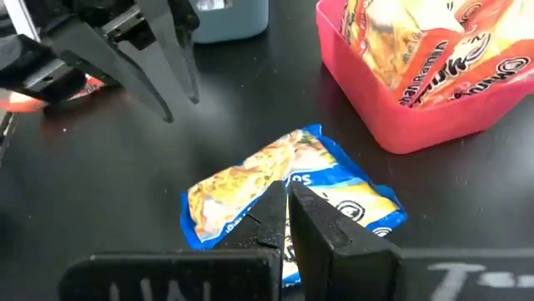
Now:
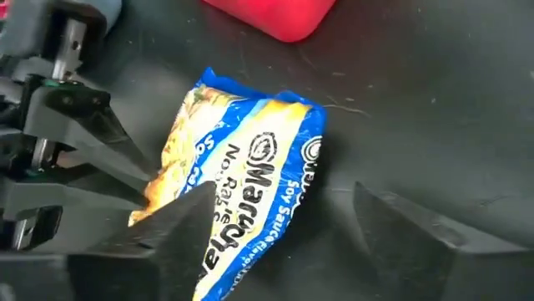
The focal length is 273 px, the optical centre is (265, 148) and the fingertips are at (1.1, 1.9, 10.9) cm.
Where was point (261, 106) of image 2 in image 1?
[357, 182]
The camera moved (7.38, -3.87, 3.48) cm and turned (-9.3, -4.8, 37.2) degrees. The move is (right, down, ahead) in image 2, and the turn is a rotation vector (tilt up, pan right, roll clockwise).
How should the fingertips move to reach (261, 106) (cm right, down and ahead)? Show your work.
Match in image 1: (357, 182)
Lens distortion: small
Without the rotation = (357, 182) rotated by (9.3, 4.8, -37.2) degrees = (371, 68)
Disparity in x = 371 - 261 = 110 px
Pixels from centre = 371 - 265 = 106 px
Depth = (focal length * move right - pixels from centre * move ahead) / disparity = (273 * 7.38 - 106 * 3.48) / 110 = (2014.74 - 368.88) / 110 = 1645.86 / 110 = 15.0 cm
Right of the camera = (x - centre x) * depth / focal length = (261 - 265) * 15.0 / 273 = -0.2 cm
Down from the camera = (y - centre y) * depth / focal length = (106 - 148) * 15.0 / 273 = -2.3 cm
Offset = (right, down, depth) - fingertips = (-0.2, -2.3, 15.0) - (1.1, 1.9, 10.9) = (-1.3, -4.2, 4.1) cm
Is that point where the fingertips would close? no
